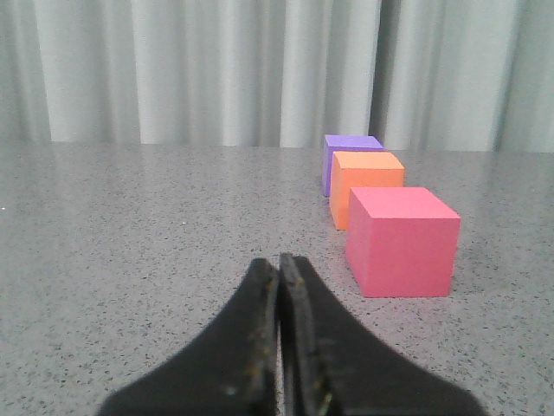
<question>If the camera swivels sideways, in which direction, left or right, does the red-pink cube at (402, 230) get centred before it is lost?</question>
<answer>right</answer>
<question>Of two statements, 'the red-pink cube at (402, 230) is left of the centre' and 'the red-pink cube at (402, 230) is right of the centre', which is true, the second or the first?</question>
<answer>the second</answer>
